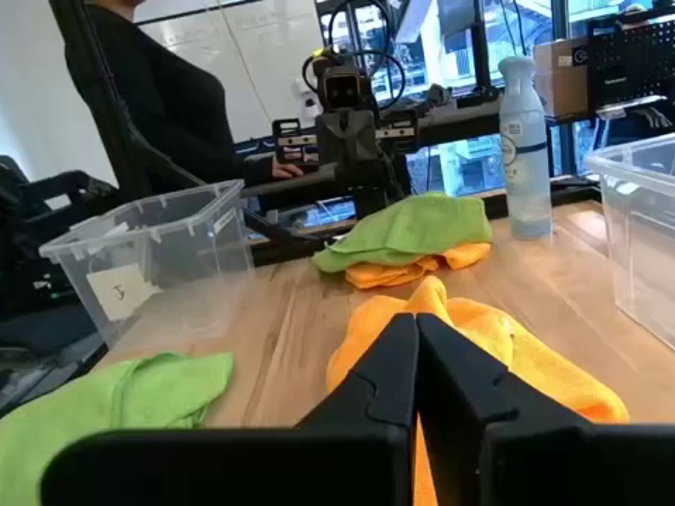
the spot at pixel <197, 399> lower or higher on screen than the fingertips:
lower
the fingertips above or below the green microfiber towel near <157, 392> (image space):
above
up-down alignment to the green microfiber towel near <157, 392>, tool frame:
down by 19cm
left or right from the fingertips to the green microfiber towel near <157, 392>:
left
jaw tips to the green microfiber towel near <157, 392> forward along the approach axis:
22cm
